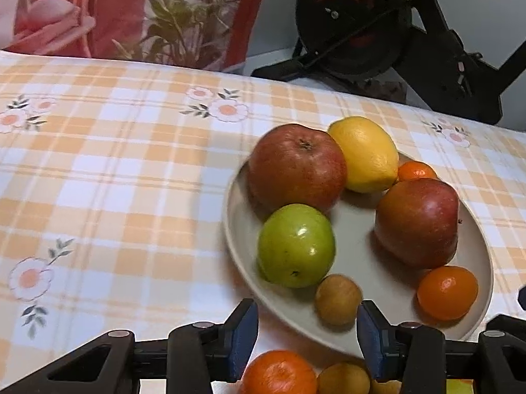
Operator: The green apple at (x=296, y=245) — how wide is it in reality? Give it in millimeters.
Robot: 44
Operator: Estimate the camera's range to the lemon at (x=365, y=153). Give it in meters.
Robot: 0.270
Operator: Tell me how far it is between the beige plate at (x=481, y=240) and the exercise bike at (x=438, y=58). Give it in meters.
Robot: 1.040
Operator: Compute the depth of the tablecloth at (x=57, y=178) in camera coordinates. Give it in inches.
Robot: 9.5
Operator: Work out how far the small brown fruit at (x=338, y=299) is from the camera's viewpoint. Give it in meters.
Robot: 0.209
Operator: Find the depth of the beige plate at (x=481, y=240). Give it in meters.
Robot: 0.276
